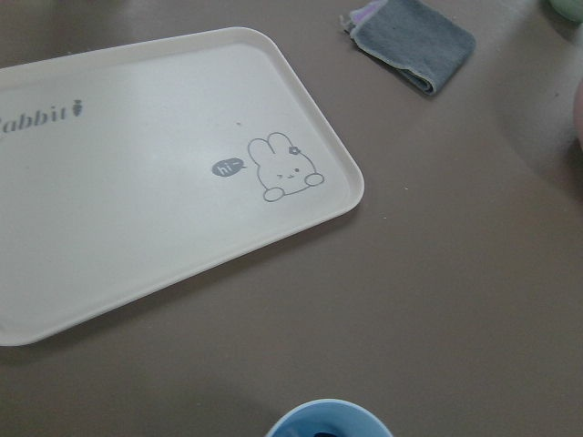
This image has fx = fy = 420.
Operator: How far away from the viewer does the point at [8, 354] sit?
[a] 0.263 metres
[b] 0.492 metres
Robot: [a]
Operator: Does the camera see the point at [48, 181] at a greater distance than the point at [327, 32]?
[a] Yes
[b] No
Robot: [b]
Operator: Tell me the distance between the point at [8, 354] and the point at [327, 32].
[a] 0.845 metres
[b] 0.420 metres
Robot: [b]
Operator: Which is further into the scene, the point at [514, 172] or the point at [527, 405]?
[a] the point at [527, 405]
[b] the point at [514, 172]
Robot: [b]
